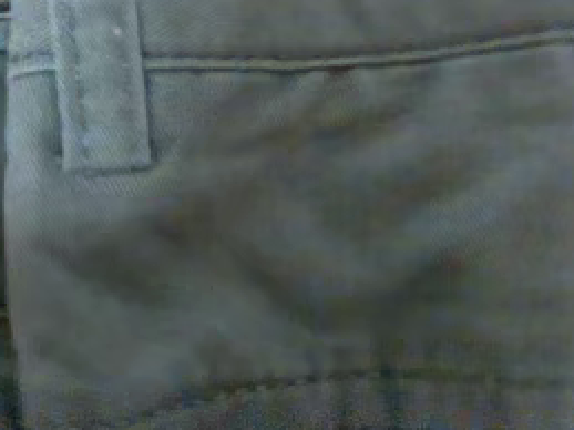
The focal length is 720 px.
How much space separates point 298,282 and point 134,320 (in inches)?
1.01

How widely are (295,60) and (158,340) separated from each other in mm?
45

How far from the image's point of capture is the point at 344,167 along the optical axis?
111mm

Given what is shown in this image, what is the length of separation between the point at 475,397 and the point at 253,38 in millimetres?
64

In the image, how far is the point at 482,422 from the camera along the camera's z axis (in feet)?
0.383

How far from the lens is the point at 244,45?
0.105 meters

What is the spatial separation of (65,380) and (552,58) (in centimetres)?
9.1

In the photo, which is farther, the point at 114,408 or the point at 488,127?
the point at 488,127

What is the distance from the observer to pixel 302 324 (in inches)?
4.25

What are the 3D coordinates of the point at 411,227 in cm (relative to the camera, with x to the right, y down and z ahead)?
(1.8, 0.2, 11.5)

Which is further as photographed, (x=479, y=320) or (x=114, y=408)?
(x=479, y=320)

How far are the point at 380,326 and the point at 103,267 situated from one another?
1.71 inches

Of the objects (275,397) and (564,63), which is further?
(564,63)

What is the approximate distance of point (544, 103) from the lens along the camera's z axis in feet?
0.411

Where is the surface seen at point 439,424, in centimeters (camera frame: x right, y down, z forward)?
(2.2, 3.2, 11.4)

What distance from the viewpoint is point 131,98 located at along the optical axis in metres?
0.097

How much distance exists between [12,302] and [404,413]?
0.198 feet

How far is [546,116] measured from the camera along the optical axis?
0.410ft

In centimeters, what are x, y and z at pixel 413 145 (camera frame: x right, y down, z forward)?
(1.8, -1.1, 11.6)

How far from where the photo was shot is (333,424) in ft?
0.353

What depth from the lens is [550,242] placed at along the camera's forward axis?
0.407 feet
